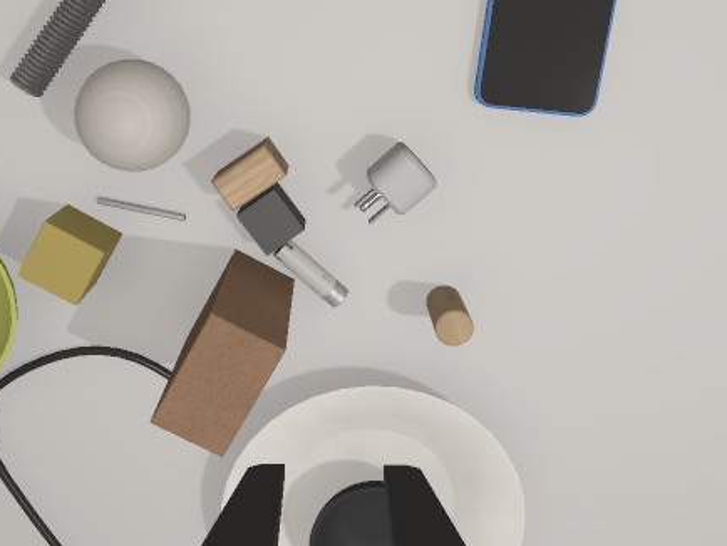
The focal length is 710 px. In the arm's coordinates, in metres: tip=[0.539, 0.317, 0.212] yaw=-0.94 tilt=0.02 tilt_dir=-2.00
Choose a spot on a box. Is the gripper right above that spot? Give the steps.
Box: pixel (228, 355)
Where the gripper would land: (329, 180)
Error right in the image ≈ -0.051 m
Error up in the image ≈ -0.066 m
Image right, in the arm's axes = (cos(yaw), sin(yaw)) = (cos(-0.94), sin(-0.94)) = (0.590, -0.808)
Image up, in the arm's axes = (-sin(yaw), cos(yaw)) = (0.808, 0.590)
Move = error right × image right + error up × image up = -0.051 × (0.590, -0.808) + (-0.066) × (0.808, 0.590) = (-0.083, 0.002) m
New position = tip + move = (0.539, 0.317) + (-0.083, 0.002) = (0.456, 0.319) m
Length of the move = √((-0.083)² + 0.002²) = 0.083 m
Lined up (within 0.02 m)? 0.083 ≥ 0.02, so no
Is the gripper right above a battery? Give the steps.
Battery: pixel (312, 273)
Where the gripper would land: (329, 180)
Error right in the image ≈ -0.011 m
Error up in the image ≈ -0.055 m
Image right, in the arm's axes = (cos(yaw), sin(yaw)) = (cos(-0.94), sin(-0.94)) = (0.590, -0.808)
Image up, in the arm's axes = (-sin(yaw), cos(yaw)) = (0.808, 0.590)
Move = error right × image right + error up × image up = -0.011 × (0.590, -0.808) + (-0.055) × (0.808, 0.590) = (-0.051, -0.024) m
New position = tip + move = (0.539, 0.317) + (-0.051, -0.024) = (0.488, 0.293) m
Length of the move = √((-0.051)² + (-0.024)²) = 0.056 m
Lined up (within 0.02 m)? 0.056 ≥ 0.02, so no
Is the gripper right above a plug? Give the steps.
Plug: pixel (397, 181)
Where the gripper would land: (329, 180)
Error right in the image ≈ 0.037 m
Error up in the image ≈ 0.006 m
Image right, in the arm's axes = (cos(yaw), sin(yaw)) = (cos(-0.94), sin(-0.94)) = (0.590, -0.808)
Image up, in the arm's axes = (-sin(yaw), cos(yaw)) = (0.808, 0.590)
Move = error right × image right + error up × image up = 0.037 × (0.590, -0.808) + 0.006 × (0.808, 0.590) = (0.027, -0.026) m
New position = tip + move = (0.539, 0.317) + (0.027, -0.026) = (0.566, 0.291) m
Length of the move = √(0.027² + (-0.026)²) = 0.037 m
Lined up (within 0.02 m)? 0.037 ≥ 0.02, so no
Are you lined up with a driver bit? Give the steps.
Driver bit: pixel (141, 208)
Where the gripper would land: (329, 180)
Error right in the image ≈ -0.114 m
Error up in the image ≈ -0.017 m
Image right, in the arm's axes = (cos(yaw), sin(yaw)) = (cos(-0.94), sin(-0.94)) = (0.590, -0.808)
Image up, in the arm's axes = (-sin(yaw), cos(yaw)) = (0.808, 0.590)
Move = error right × image right + error up × image up = -0.114 × (0.590, -0.808) + (-0.017) × (0.808, 0.590) = (-0.081, 0.082) m
New position = tip + move = (0.539, 0.317) + (-0.081, 0.082) = (0.458, 0.399) m
Length of the move = √((-0.081)² + 0.082²) = 0.115 m
Lined up (within 0.02 m)? 0.115 ≥ 0.02, so no
